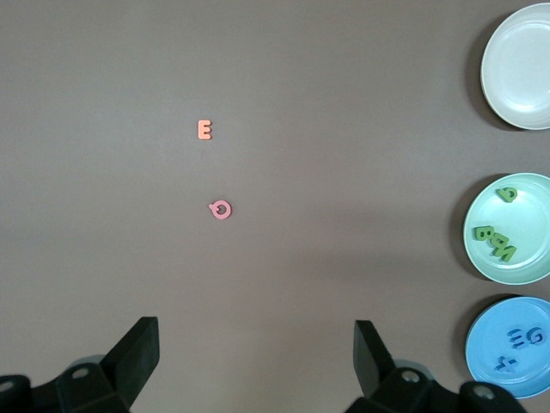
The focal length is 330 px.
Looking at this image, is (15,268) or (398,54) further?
(15,268)

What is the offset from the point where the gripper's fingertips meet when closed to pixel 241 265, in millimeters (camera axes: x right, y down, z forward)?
(-54, 37, 437)

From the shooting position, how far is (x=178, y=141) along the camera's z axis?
0.574 m

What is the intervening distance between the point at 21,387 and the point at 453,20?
2.271 ft

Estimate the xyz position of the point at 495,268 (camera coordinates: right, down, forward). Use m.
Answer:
(0.391, 0.104, 0.594)

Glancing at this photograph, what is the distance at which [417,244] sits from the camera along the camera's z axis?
0.599m

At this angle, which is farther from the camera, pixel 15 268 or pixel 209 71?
pixel 15 268

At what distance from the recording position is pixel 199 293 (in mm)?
608

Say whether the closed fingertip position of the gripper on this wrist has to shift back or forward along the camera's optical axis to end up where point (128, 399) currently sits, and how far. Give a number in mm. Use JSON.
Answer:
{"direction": "back", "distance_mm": 45}

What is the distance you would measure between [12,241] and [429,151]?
0.758 metres

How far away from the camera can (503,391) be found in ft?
0.314

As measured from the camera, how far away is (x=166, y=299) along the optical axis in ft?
1.997

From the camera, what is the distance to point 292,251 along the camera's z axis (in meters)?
0.599

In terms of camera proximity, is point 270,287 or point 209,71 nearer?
point 209,71

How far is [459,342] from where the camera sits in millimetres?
624

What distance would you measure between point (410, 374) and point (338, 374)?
590 millimetres

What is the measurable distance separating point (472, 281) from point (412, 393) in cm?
60.9

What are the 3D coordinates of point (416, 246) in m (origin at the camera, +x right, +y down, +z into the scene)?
(0.251, 0.066, 0.600)

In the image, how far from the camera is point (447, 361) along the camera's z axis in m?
0.629

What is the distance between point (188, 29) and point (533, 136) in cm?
62.0

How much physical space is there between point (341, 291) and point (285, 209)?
182 millimetres

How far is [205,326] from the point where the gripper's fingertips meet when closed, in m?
0.492

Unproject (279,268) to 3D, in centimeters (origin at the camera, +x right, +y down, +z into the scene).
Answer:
(0.4, 10.4, 60.3)

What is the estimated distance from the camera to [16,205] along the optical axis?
0.584 metres

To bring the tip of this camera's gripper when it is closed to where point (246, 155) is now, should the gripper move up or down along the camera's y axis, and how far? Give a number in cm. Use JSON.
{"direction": "up", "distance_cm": 15.7}
